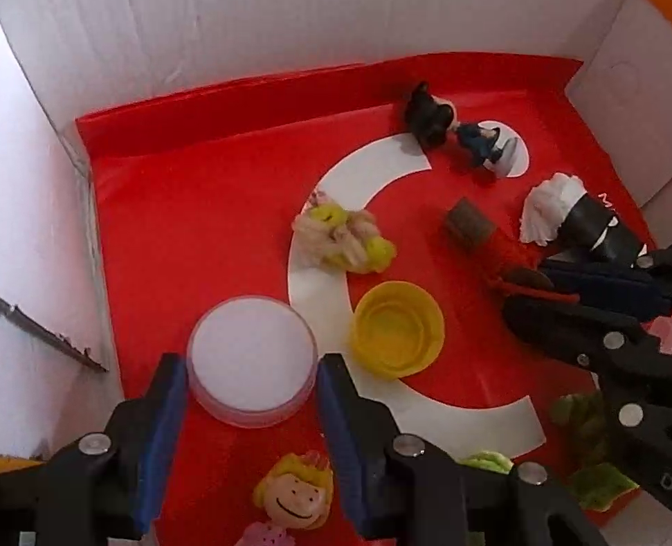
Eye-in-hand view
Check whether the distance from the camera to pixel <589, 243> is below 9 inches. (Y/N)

Y

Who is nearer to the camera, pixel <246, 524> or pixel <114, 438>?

pixel <114, 438>

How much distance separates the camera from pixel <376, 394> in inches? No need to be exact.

5 inches

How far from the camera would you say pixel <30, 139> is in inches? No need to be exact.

4 inches

